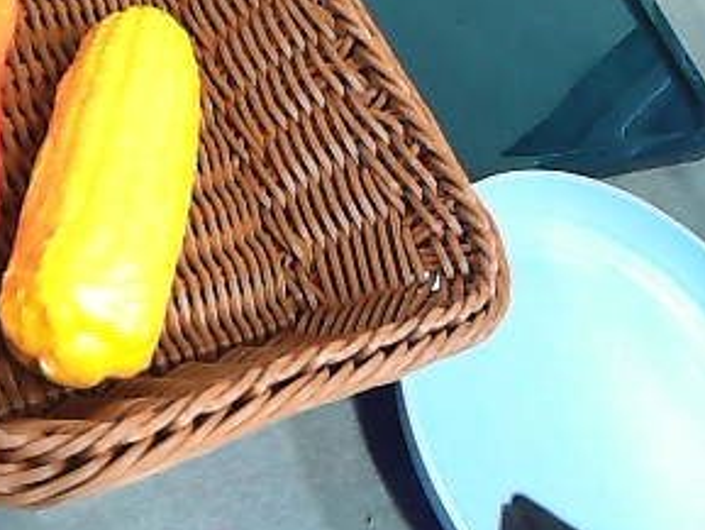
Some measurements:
Operator: I want to know how far the corn @ 106,196 is from the camera.
Robot: 28.9 centimetres
Operator: I want to know how far the basket @ 359,206 is from the camera.
Robot: 36.5 centimetres
Operator: I want to know how far the point at 584,250 is from the camera.
Robot: 46.3 centimetres
Operator: I want to know how far the point at 547,394 is from the camera.
Robot: 42.1 centimetres
